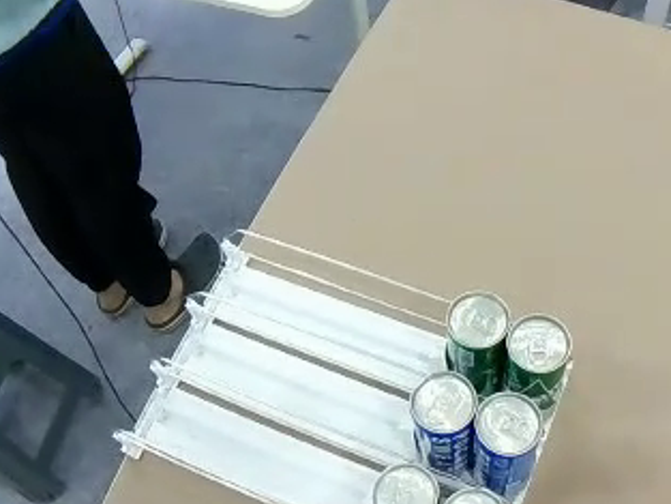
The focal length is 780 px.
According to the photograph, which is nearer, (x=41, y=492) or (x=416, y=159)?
(x=416, y=159)

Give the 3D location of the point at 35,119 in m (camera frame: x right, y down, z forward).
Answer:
(-0.488, -0.220, 1.183)

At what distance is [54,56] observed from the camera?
111.6cm

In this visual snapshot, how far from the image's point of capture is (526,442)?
1.800 ft

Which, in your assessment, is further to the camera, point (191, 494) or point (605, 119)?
point (605, 119)

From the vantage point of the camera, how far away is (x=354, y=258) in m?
0.820

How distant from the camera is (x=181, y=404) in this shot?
0.757 m

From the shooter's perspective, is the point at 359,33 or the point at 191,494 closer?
the point at 191,494

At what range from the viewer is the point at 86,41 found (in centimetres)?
117.9

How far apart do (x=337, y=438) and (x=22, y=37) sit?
737 mm

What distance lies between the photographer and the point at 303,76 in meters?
2.270

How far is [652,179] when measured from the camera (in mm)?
823

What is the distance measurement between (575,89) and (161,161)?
1.509 m

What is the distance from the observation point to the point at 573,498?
0.655m

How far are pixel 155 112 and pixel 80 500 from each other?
1.163m

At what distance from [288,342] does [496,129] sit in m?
0.349

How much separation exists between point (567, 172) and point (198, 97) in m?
1.644

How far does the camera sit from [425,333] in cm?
75.7

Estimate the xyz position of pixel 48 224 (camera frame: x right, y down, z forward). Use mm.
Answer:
(-607, -68, 1561)

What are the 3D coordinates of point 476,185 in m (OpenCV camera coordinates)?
(0.155, -0.075, 0.848)

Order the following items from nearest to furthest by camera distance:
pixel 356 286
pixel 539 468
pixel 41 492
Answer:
pixel 539 468
pixel 356 286
pixel 41 492

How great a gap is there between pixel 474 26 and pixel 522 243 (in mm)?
343

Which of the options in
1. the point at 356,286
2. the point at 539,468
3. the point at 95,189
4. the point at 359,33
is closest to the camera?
the point at 539,468
